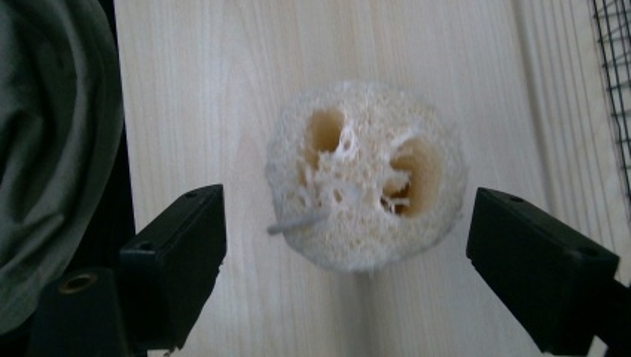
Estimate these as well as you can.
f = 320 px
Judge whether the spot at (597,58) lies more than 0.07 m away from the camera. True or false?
true
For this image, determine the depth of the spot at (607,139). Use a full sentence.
The depth of the spot at (607,139) is 0.164 m.
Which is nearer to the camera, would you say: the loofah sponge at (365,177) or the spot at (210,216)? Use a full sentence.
Of the loofah sponge at (365,177) and the spot at (210,216), the shallower in depth is the spot at (210,216).
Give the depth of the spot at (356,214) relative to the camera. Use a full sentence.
In camera coordinates, the spot at (356,214) has a depth of 0.109 m.
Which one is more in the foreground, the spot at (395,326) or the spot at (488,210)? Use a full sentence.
Checking the spot at (395,326) against the spot at (488,210), the one with less depth is the spot at (488,210).
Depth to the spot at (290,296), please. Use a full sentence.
In camera coordinates, the spot at (290,296) has a depth of 0.174 m.
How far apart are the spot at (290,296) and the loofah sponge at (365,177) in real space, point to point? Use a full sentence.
The loofah sponge at (365,177) lies at a distance from the spot at (290,296) of about 0.096 m.
